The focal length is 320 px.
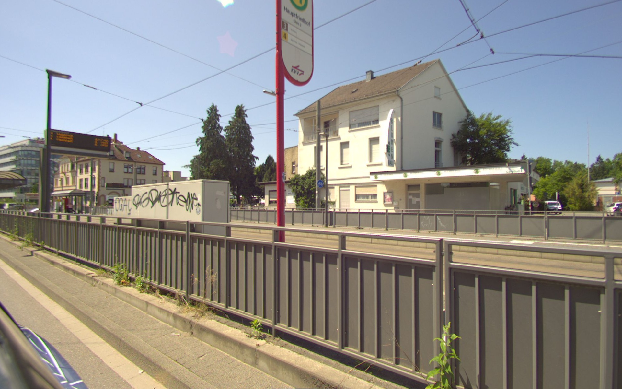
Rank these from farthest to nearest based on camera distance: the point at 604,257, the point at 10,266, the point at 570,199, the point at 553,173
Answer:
the point at 553,173, the point at 570,199, the point at 604,257, the point at 10,266

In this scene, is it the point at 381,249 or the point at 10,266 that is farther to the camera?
the point at 381,249

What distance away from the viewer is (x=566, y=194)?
58541 mm

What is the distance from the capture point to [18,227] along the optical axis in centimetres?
1042

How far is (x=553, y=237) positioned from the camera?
10.4m

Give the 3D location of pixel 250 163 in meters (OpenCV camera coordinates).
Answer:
(-8.70, -4.50, 50.50)

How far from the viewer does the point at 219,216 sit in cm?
377

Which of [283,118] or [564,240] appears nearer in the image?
[283,118]

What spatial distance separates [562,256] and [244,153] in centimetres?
4601

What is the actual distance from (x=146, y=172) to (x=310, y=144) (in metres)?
62.1

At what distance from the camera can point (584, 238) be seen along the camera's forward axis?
32.6 ft

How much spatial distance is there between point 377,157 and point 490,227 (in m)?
16.0

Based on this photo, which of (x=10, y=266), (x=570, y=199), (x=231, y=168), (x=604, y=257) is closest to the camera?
(x=10, y=266)

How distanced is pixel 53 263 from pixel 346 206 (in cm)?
2383

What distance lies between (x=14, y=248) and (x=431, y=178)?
2301cm

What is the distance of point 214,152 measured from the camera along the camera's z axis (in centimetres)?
4747

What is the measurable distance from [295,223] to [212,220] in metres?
14.1

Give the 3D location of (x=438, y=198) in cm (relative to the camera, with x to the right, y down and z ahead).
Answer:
(962, 36, 2356)

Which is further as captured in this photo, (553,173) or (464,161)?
(553,173)

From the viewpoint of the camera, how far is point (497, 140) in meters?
29.2

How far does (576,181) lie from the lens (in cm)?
5601

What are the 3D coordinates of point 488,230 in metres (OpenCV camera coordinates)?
(6.57, 1.32, 11.66)

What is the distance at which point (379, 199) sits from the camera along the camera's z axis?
2660cm
